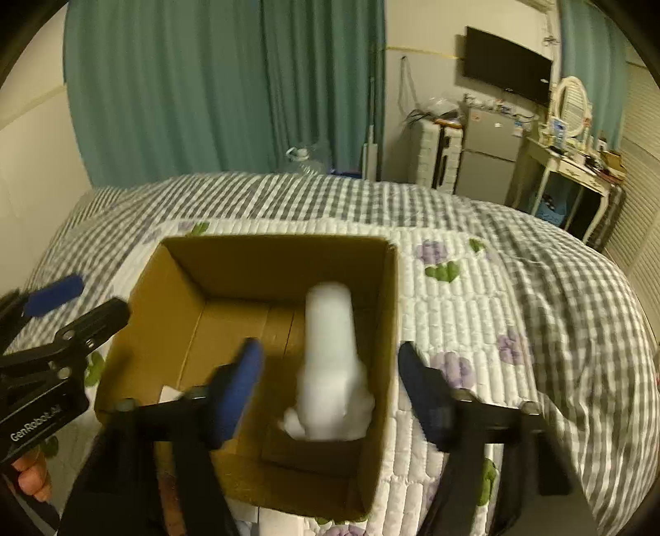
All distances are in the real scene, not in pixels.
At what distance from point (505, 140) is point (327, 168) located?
130.8 centimetres

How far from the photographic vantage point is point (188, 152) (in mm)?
1055

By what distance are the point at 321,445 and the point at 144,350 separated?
0.186m

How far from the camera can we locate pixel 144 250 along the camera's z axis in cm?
32.8

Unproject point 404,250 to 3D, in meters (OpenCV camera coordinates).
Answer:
(0.097, -0.035, 0.322)

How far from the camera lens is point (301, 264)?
217 millimetres

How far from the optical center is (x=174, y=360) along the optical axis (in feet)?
0.752

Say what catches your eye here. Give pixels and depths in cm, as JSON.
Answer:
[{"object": "open brown cardboard box", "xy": [173, 297], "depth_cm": 23.2}]

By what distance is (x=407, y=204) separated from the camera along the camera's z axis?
1.271 feet

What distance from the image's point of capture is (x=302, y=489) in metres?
0.164

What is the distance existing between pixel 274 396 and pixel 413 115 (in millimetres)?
1944

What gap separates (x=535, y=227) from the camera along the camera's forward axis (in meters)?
0.321

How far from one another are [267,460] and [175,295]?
190mm

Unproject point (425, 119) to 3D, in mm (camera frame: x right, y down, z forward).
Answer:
(607, -1002, 1311)

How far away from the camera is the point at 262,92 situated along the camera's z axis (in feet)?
5.107

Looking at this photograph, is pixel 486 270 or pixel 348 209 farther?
pixel 348 209

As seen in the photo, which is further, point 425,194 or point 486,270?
point 425,194

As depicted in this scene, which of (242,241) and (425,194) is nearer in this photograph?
(242,241)
